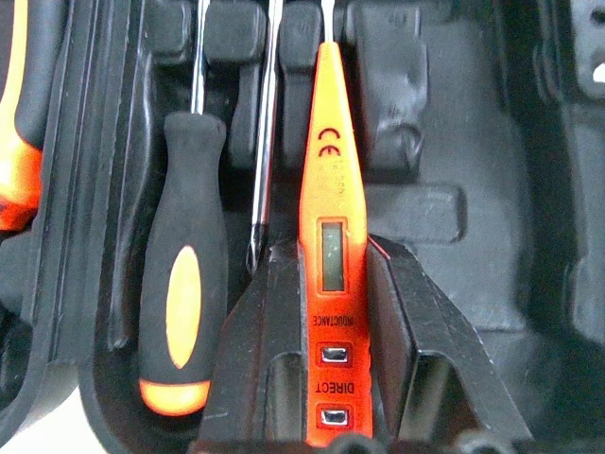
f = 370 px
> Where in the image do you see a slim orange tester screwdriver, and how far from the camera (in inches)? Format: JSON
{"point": [331, 161], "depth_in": 3.7}
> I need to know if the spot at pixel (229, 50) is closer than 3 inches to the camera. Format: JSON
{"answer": false}
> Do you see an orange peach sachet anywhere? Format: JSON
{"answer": false}
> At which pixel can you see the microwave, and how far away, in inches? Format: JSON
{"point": null, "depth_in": null}
